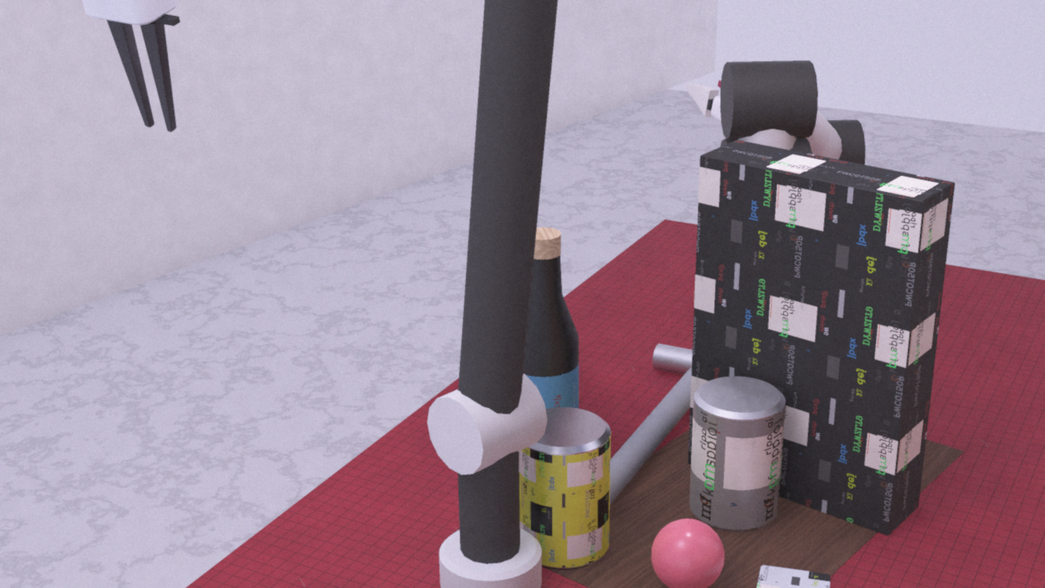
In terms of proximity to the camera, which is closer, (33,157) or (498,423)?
(498,423)

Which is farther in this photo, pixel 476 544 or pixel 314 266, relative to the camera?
pixel 314 266

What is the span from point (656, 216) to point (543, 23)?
12.000 feet

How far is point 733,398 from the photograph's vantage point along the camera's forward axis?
1127mm

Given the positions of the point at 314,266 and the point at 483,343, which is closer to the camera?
the point at 483,343

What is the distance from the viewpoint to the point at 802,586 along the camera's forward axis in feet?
3.518

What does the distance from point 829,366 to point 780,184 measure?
153 millimetres

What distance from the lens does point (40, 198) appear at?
12.088ft

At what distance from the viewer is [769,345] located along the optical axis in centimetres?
115.4

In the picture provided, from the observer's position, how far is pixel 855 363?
43.55 inches

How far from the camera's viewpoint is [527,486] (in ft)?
3.541

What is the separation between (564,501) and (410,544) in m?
0.148

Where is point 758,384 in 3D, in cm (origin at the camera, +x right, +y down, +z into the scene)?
(19.5, 7.5, 115.0)

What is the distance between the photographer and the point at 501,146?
35.46 inches

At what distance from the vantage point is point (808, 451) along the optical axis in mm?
1161

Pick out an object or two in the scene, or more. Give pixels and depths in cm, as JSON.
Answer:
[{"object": "ball", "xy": [687, 554], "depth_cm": 103.7}]

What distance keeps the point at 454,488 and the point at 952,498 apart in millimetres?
428

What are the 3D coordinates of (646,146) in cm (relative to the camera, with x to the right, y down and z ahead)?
(46.4, -55.4, 523.4)
